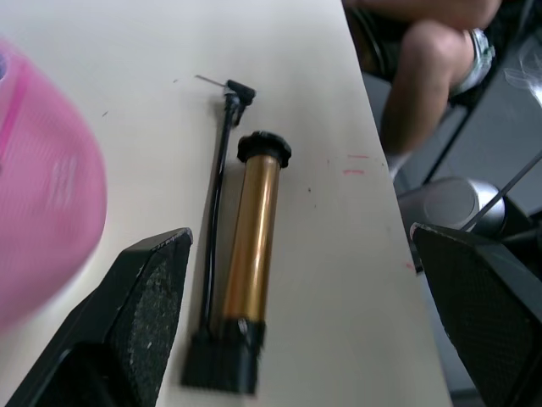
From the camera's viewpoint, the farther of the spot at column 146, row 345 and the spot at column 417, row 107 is the spot at column 417, row 107.
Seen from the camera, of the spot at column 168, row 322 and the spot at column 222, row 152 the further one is the spot at column 222, row 152.
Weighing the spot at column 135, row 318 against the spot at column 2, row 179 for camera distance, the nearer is the spot at column 135, row 318.
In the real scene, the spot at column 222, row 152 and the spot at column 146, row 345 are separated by 22.8 centimetres, point to point.
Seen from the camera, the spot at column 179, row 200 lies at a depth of 25.7 centimetres.
